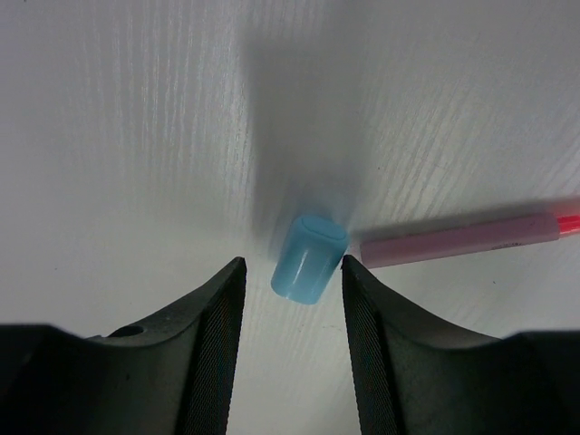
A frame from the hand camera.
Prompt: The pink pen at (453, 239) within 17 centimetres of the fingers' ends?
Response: yes

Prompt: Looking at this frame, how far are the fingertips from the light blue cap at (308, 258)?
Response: ~8 millimetres

